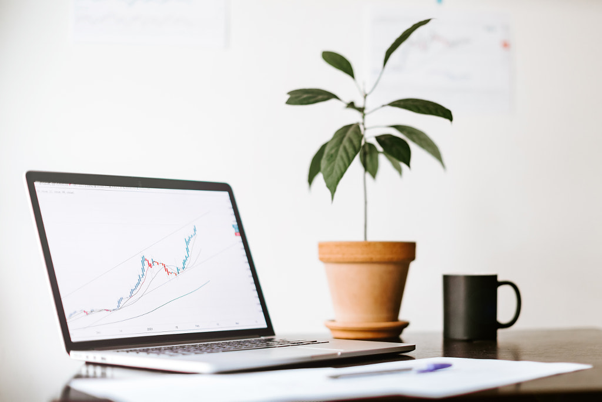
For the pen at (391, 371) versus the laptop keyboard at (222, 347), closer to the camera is the pen.
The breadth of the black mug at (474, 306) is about four inches.
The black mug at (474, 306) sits forty-seven inches from the camera.
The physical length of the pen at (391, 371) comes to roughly five inches.
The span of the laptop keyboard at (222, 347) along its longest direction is ten inches.
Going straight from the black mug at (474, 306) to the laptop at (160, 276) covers eighteen inches.
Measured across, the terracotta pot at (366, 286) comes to five inches.
